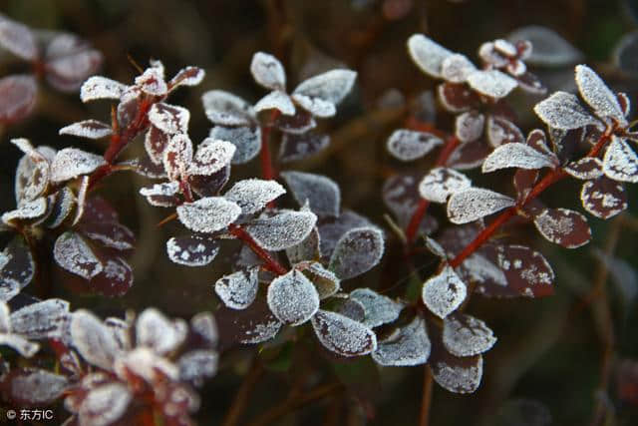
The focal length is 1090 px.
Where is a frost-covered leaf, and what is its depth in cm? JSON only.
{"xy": [516, 158], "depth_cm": 30.4}
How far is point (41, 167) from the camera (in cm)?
31.2
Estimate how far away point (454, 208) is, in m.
0.312
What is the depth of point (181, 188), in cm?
29.6
